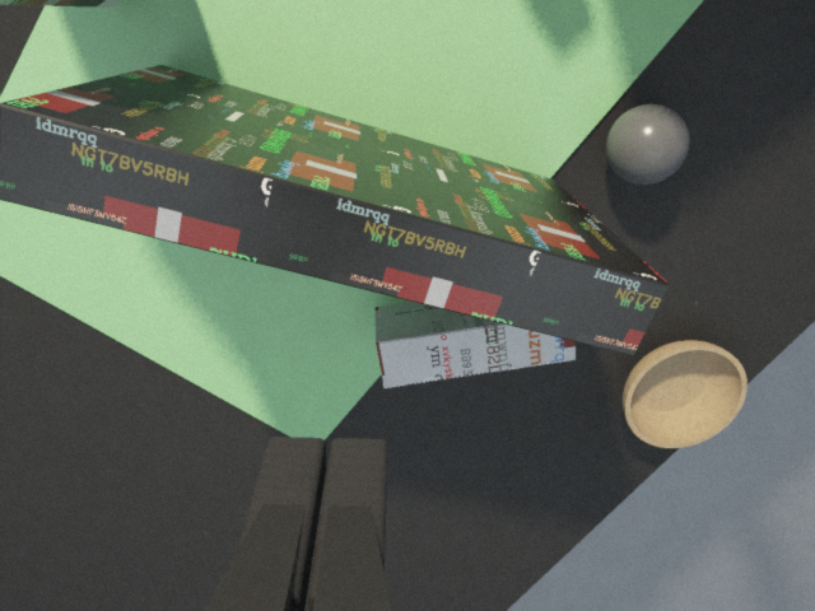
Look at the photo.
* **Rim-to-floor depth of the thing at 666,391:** 2.2 centimetres
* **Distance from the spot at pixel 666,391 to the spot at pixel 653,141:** 19.3 centimetres
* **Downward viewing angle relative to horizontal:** 64 deg
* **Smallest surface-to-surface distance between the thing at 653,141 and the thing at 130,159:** 2.9 centimetres
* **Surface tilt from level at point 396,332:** 89 deg
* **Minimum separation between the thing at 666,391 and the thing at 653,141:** 11.3 centimetres
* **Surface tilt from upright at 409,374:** 90 deg
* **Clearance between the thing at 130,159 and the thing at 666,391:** 11.5 centimetres
